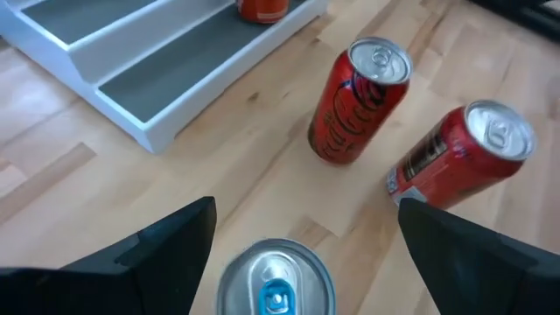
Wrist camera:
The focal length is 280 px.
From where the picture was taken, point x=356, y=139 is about 26 centimeters away.
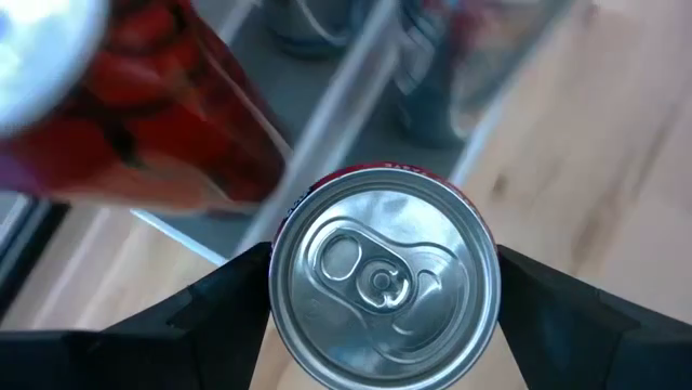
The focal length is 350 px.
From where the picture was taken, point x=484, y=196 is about 25 centimeters away.
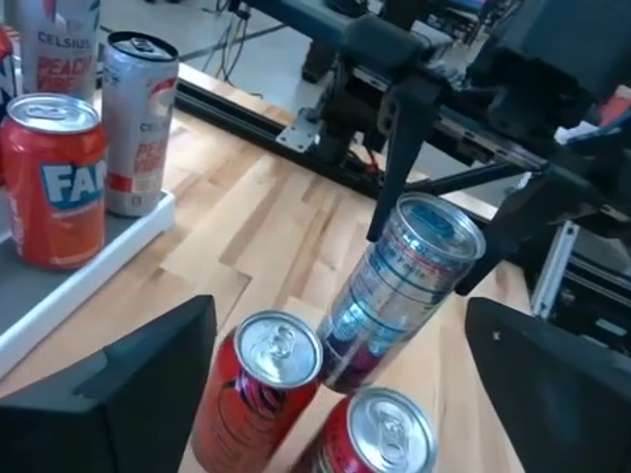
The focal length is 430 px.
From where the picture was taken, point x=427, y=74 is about 22 centimeters away.
